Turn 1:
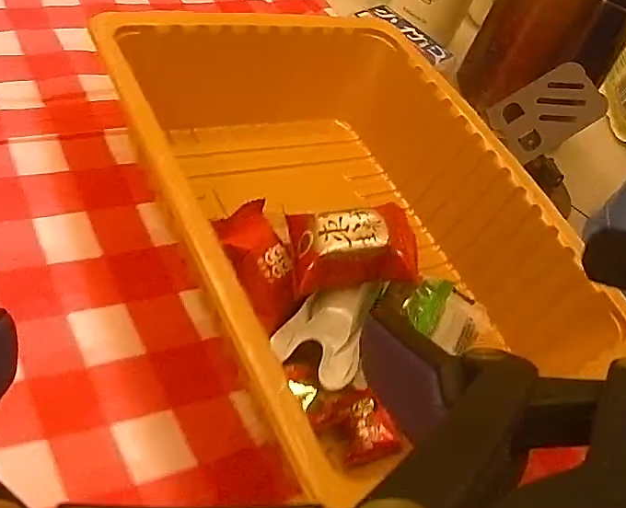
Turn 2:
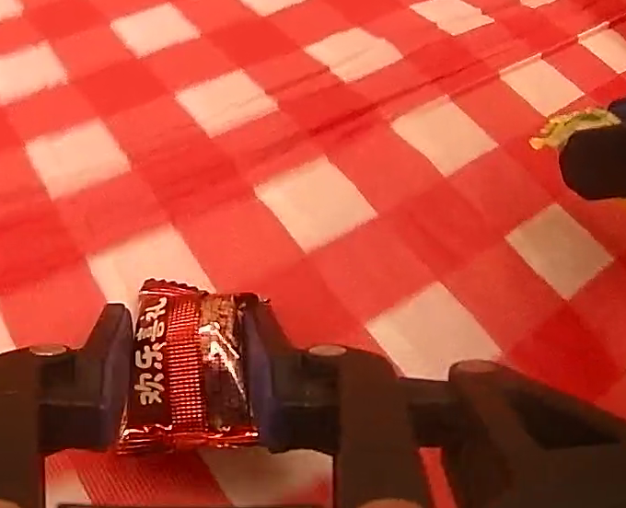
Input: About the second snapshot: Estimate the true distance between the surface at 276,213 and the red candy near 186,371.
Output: Around 78 mm
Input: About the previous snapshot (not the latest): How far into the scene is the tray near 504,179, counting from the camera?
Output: Around 382 mm
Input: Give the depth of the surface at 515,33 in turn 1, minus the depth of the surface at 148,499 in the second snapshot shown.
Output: 354 mm
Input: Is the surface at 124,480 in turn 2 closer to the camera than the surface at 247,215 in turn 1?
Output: Yes
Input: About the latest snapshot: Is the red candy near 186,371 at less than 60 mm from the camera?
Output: No
